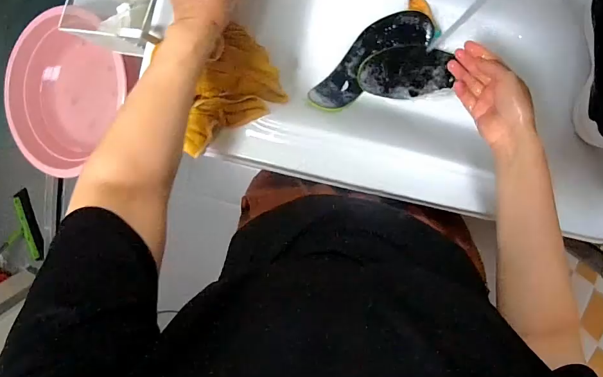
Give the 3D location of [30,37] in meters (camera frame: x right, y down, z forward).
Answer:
(-0.691, -0.364, 0.776)

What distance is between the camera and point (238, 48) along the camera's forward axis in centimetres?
50.4

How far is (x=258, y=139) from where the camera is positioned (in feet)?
1.80

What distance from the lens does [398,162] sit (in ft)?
1.85

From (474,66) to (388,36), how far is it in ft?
0.66

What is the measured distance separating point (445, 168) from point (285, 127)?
24.4 cm

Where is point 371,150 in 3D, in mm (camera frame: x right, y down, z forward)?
(101, -54, 566)

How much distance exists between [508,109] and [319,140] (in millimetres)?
269

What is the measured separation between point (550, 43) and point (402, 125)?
0.957ft

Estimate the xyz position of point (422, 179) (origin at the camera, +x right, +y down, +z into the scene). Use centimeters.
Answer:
(17.4, -1.2, 55.5)

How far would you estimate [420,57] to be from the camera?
2.030ft

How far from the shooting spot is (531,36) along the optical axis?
540 mm

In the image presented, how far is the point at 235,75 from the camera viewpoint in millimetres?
521

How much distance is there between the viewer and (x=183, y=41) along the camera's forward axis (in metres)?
0.39

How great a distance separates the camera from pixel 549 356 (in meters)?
0.28

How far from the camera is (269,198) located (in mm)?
551
